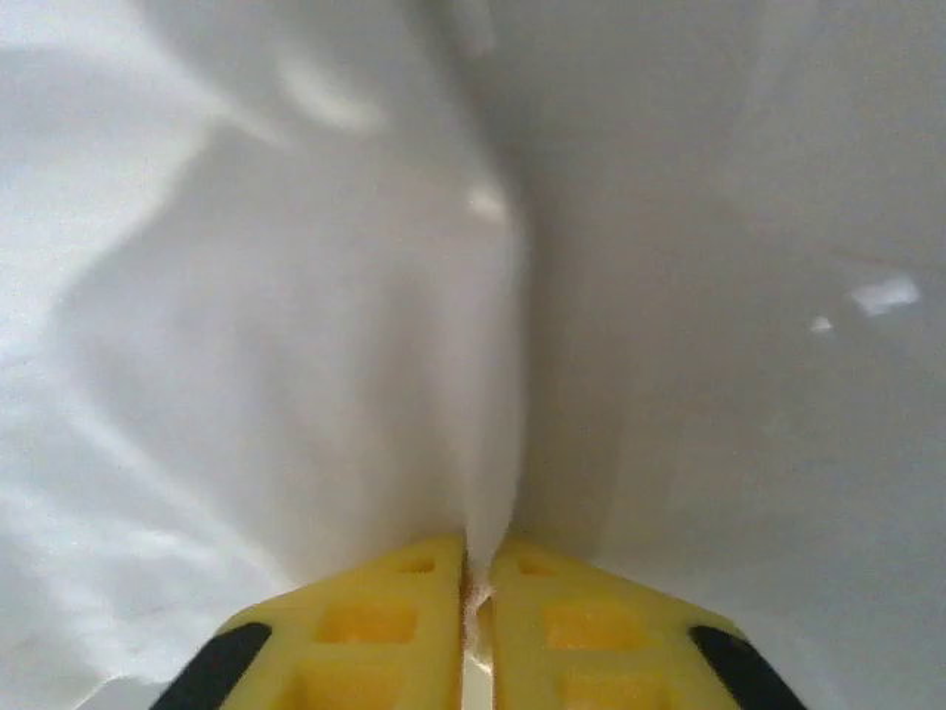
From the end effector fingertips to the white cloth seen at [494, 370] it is 3 centimetres.
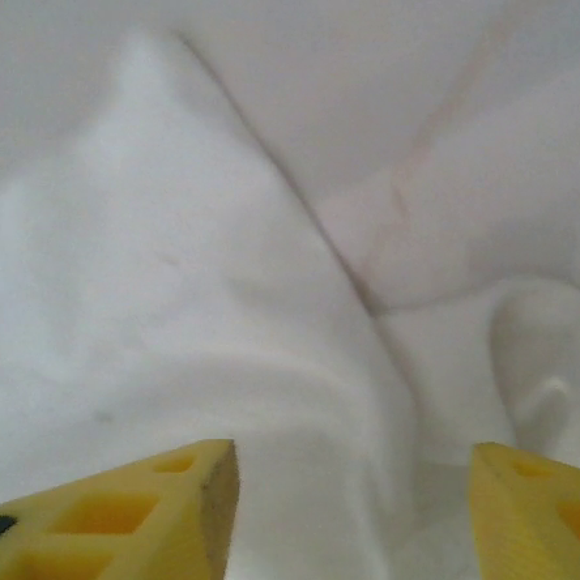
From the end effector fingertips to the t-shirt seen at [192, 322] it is 9 centimetres.
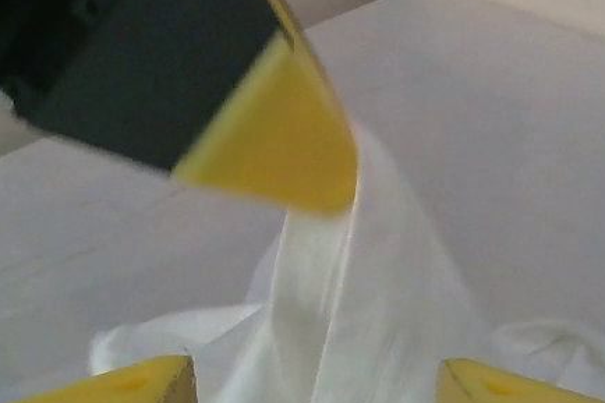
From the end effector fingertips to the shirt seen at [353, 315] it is 3 centimetres.
